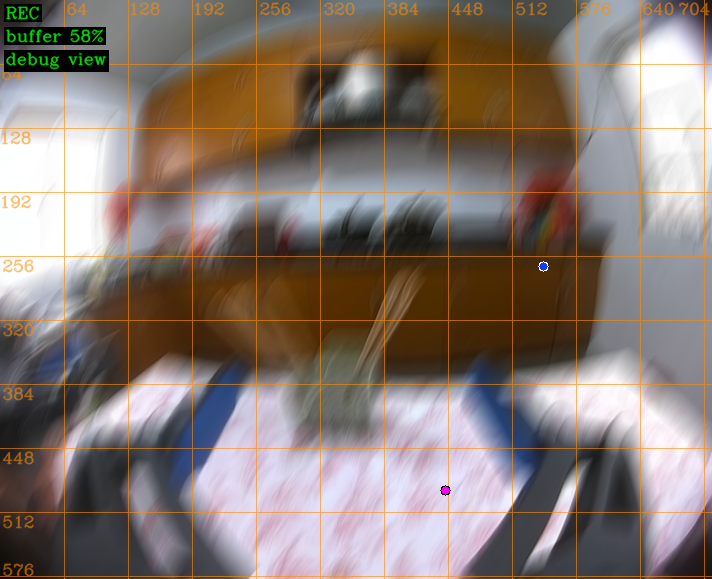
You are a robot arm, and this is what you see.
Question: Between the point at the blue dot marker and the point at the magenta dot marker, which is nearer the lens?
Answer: The point at the magenta dot marker.

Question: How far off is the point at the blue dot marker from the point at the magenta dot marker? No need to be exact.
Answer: 154 centimetres.

